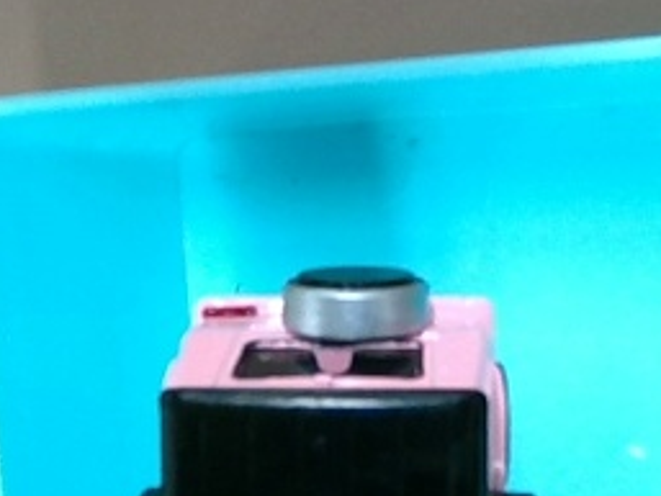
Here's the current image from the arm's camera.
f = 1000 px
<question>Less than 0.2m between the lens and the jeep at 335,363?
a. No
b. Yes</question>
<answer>b</answer>
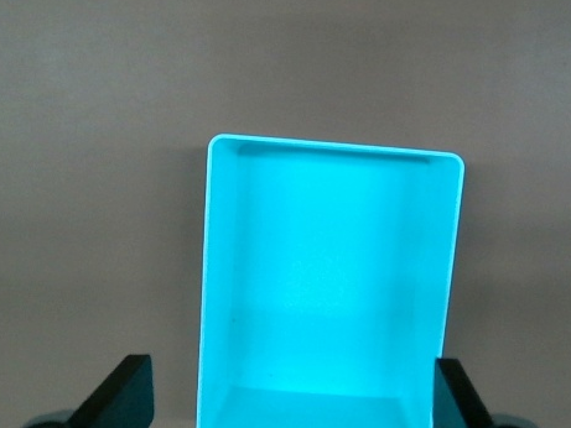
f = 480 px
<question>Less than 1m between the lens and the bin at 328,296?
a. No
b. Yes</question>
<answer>b</answer>
